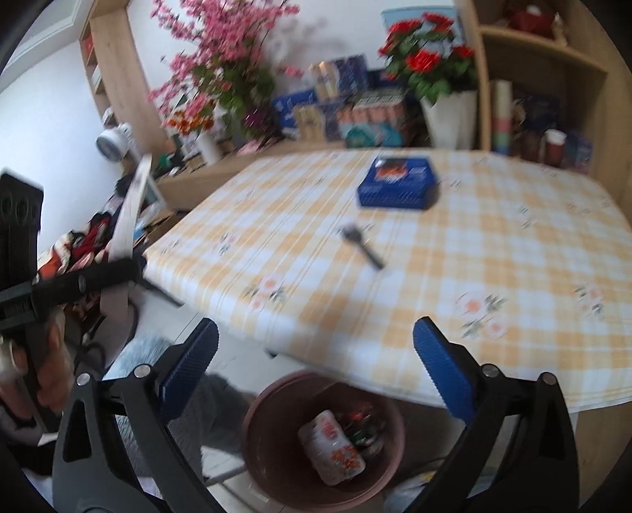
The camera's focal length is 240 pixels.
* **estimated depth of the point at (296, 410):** 428 millimetres
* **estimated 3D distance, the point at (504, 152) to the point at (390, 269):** 551 millimetres
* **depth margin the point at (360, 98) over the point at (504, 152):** 231 millimetres
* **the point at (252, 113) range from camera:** 1022 millimetres
